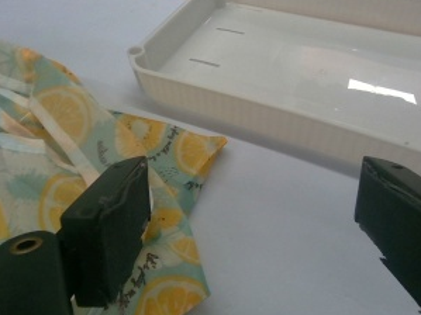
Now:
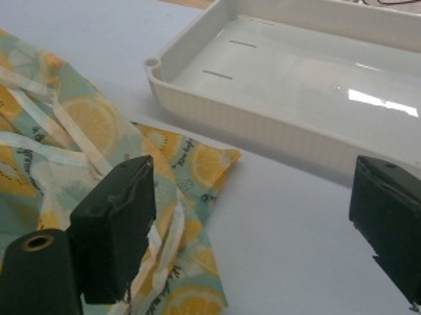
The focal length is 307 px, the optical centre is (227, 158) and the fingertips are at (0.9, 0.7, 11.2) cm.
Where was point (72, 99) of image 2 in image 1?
[45, 90]
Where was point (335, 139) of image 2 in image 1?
[322, 122]
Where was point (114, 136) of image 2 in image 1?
[88, 124]
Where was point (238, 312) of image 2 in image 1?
[224, 301]
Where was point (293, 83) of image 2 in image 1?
[284, 69]
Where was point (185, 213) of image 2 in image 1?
[165, 201]
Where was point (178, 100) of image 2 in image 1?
[163, 88]
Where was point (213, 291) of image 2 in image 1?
[193, 281]
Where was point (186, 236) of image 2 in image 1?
[164, 225]
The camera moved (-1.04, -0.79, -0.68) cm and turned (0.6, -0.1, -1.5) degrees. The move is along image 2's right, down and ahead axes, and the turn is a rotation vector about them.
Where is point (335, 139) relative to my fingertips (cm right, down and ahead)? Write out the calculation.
Same point in image 1: (322, 122)
Lens distortion: small
With the camera's turn undone = (322, 122) rotated by (-0.6, 0.1, 1.5) degrees = (323, 128)
Shift in x = 323 - 335 = -12 px
Pixels from centre = 323 - 227 = 96 px
Depth = (focal length * move right - pixels from centre * move ahead) / shift = (307 * (-1.04) - 96 * (-0.68)) / (-12) = (-319.28 - (-65.28)) / (-12) = -254 / (-12) = 21.2 cm
Right of the camera = (x - centre x) * depth / focal length = (335 - 227) * 21.2 / 307 = 7.5 cm
Down from the camera = (y - centre y) * depth / focal length = (139 - 158) * 21.2 / 307 = -1.3 cm
From the fingertips = (right, down, depth) - fingertips = (7.5, -1.3, 21.2) - (0.9, 0.7, 11.2) = (6.6, -2.0, 10.0) cm
Between the fingers? no
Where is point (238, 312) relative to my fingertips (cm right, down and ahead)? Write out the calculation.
Same point in image 1: (224, 301)
Lens distortion: small
With the camera's turn undone = (224, 301) rotated by (-0.6, 0.1, 1.5) degrees = (221, 305)
Shift in x = 221 - 238 = -17 px
Pixels from centre = 221 - 227 = -6 px
Depth = (focal length * move right - pixels from centre * move ahead) / shift = (307 * (-1.04) - (-6) * (-0.68)) / (-17) = (-319.28 - 4.08) / (-17) = -323.36 / (-17) = 19.0 cm
Right of the camera = (x - centre x) * depth / focal length = (238 - 227) * 19.0 / 307 = 0.7 cm
Down from the camera = (y - centre y) * depth / focal length = (312 - 158) * 19.0 / 307 = 9.5 cm
From the fingertips = (right, down, depth) - fingertips = (0.7, 9.5, 19.0) - (0.9, 0.7, 11.2) = (-0.2, 8.8, 7.8) cm
Between the fingers? no
